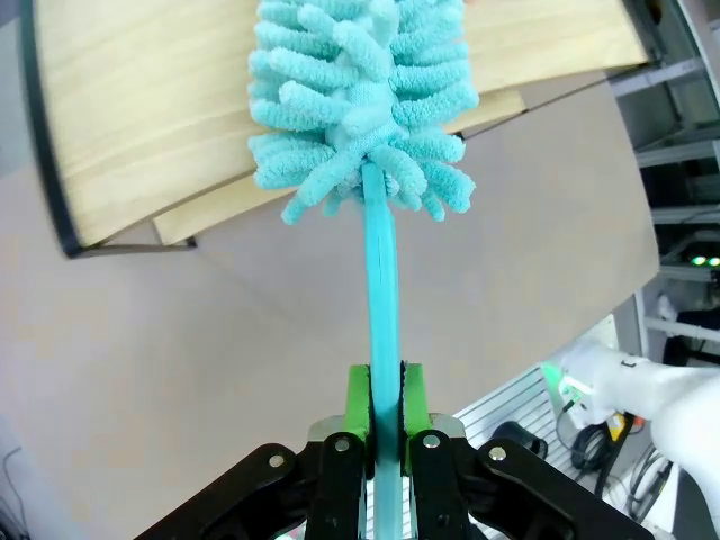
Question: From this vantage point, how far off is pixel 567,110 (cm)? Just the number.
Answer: 60.7

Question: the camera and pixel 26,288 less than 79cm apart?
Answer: Yep.

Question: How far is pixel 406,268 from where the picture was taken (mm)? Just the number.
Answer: 555

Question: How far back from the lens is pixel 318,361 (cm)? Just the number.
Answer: 53.5

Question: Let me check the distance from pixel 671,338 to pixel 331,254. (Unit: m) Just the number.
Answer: 2.580

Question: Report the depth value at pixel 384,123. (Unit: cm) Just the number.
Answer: 12.4

